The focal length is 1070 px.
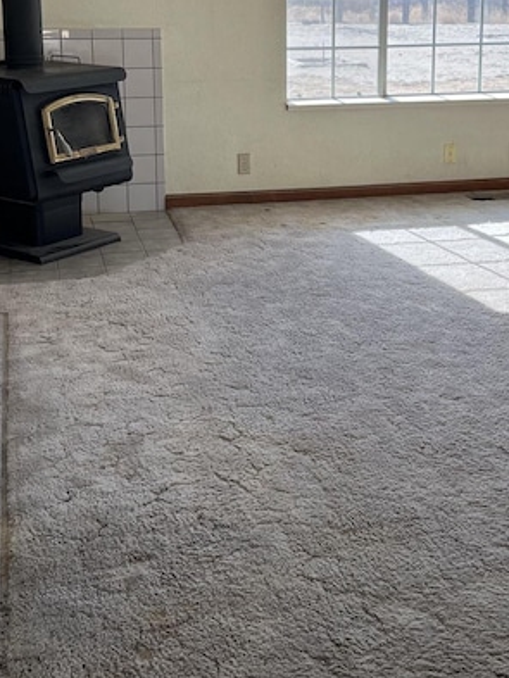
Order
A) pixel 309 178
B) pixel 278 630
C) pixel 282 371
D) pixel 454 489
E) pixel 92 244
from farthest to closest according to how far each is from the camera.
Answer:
1. pixel 309 178
2. pixel 92 244
3. pixel 282 371
4. pixel 454 489
5. pixel 278 630

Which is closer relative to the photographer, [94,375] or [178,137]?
[94,375]

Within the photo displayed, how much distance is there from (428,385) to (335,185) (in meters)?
2.72

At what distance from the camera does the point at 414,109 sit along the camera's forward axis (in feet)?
19.3

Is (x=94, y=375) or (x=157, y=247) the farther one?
(x=157, y=247)

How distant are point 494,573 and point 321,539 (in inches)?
16.1

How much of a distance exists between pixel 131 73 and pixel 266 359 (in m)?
2.40

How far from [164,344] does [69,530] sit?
48.5 inches

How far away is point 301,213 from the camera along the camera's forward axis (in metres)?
5.66

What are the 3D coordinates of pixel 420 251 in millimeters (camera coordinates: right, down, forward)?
(769, -408, 4919)

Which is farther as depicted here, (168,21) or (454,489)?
(168,21)

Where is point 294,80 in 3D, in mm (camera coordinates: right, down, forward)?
(217, -1427, 5783)

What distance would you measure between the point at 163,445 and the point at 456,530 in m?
0.89

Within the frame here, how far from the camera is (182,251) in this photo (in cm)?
497

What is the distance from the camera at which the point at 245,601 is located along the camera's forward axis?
237 centimetres

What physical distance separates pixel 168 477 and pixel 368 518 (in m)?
0.56

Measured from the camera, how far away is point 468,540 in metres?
2.57

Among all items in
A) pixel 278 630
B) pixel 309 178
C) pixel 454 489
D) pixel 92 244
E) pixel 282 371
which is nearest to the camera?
pixel 278 630

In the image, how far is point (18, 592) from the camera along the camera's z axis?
2.44 metres

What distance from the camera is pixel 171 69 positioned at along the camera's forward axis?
5.54 metres

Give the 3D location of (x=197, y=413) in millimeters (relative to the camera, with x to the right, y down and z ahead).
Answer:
(-167, 215, 3269)

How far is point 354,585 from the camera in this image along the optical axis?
2413 mm

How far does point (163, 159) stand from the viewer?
5.68 meters
